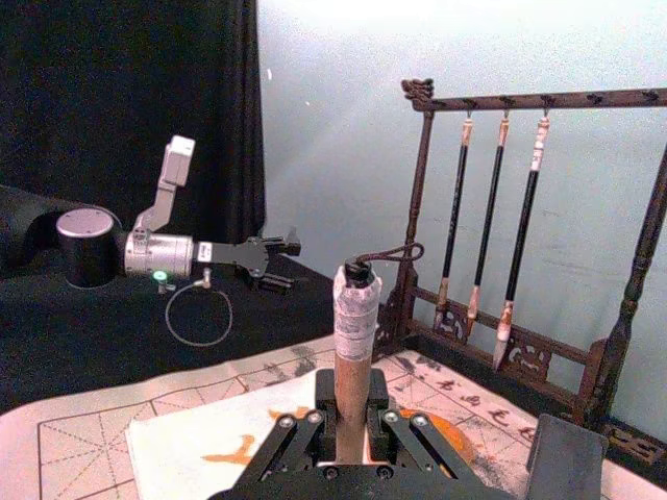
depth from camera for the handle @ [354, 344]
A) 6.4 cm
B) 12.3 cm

B

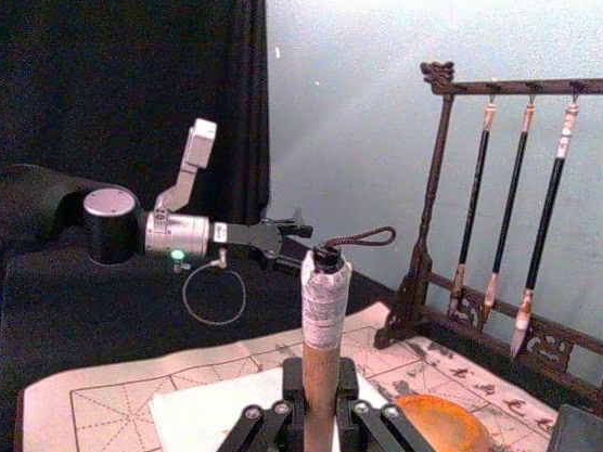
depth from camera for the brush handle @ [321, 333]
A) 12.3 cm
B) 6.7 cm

A

